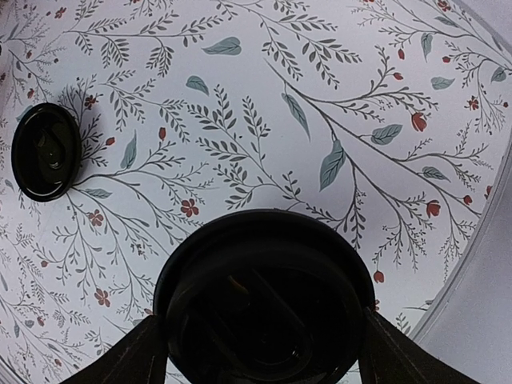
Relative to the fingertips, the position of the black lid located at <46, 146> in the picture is higher.
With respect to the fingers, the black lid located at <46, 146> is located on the left.
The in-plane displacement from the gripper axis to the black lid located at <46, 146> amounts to 20cm to the left and 4cm up.
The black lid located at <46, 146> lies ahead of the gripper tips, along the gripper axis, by 14cm.
